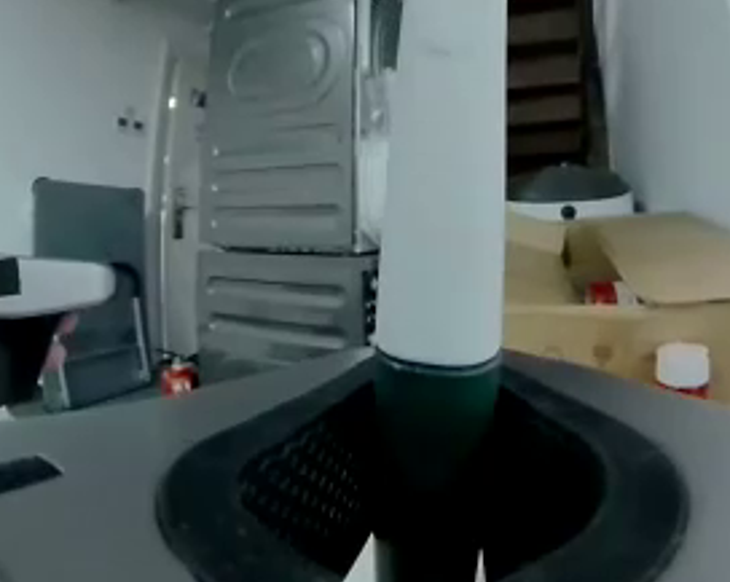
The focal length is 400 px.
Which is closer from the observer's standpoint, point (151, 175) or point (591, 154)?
point (591, 154)

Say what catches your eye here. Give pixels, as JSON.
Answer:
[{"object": "squeegee", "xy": [446, 162]}]

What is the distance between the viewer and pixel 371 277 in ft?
3.00

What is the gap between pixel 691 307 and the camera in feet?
1.27

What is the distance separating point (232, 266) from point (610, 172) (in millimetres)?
1235

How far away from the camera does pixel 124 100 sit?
2087mm

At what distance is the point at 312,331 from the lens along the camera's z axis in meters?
0.97

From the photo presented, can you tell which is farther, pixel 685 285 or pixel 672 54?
pixel 672 54

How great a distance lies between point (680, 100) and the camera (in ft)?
2.54

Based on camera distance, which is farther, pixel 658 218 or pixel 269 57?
pixel 269 57

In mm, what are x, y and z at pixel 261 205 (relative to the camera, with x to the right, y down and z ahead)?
(-253, -196, 978)

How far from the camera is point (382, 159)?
3.092 feet

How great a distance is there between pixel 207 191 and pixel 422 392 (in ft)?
3.54

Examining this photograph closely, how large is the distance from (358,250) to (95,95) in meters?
2.03

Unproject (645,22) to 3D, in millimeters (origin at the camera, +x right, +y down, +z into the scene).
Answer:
(915, -825, 912)

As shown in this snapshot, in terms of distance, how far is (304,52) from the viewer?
0.86 meters

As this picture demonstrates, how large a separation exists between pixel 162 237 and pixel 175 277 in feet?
0.87

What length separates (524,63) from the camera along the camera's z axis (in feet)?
5.67
